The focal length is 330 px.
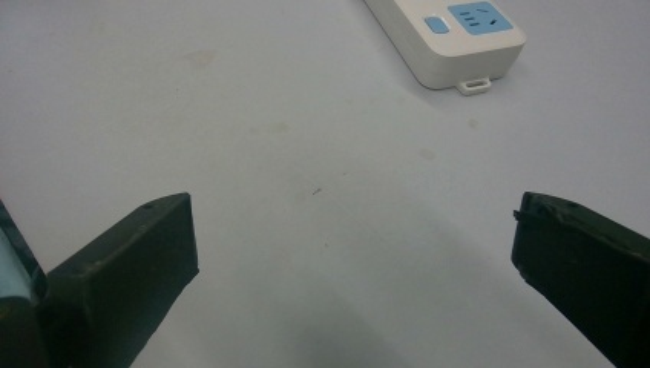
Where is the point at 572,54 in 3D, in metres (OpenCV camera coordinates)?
(0.193, -0.101, 0.258)

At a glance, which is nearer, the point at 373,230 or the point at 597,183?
the point at 373,230

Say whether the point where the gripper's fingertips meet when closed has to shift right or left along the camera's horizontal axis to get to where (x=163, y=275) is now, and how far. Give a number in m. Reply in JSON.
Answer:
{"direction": "left", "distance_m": 0.046}

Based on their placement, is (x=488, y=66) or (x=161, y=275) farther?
(x=488, y=66)

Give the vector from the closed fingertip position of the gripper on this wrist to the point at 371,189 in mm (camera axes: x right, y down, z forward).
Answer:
(17, -3, 71)

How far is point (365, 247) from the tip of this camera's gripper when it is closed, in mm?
59

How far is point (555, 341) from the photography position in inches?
5.70

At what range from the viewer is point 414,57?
227 mm

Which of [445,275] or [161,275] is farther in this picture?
[445,275]

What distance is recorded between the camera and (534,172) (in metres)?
0.194

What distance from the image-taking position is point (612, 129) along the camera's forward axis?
0.708 ft

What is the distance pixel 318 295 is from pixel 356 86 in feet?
0.465

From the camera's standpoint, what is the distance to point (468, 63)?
213 millimetres

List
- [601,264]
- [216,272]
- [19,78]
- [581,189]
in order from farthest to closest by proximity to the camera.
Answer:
1. [19,78]
2. [581,189]
3. [216,272]
4. [601,264]

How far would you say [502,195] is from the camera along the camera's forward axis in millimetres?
185

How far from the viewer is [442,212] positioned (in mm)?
178

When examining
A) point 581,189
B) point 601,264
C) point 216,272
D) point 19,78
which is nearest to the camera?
point 601,264

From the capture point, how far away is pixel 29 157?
185 mm

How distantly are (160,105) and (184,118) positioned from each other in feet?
0.070

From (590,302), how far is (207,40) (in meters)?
0.264

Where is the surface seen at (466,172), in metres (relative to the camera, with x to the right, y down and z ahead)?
(0.082, -0.006, 0.192)

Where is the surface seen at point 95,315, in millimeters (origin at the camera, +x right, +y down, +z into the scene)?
(-40, 23, 58)

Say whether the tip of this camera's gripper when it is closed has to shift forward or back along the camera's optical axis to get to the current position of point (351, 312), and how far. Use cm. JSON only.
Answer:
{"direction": "forward", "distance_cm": 3.6}

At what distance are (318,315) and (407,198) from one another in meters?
0.077

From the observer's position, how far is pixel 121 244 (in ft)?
0.212

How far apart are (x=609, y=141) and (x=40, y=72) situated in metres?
0.375

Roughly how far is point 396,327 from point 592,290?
8.9cm
